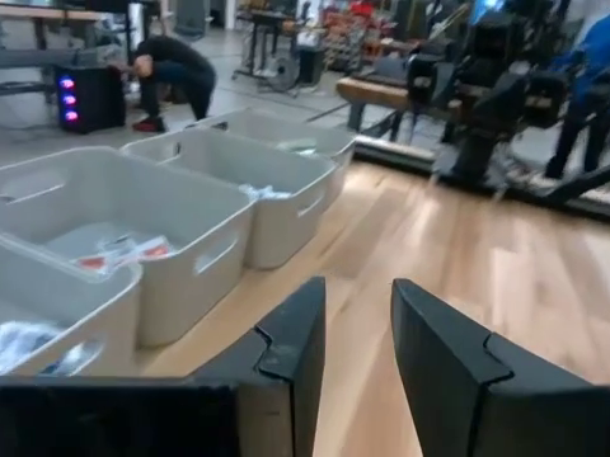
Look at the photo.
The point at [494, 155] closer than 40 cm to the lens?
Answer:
no
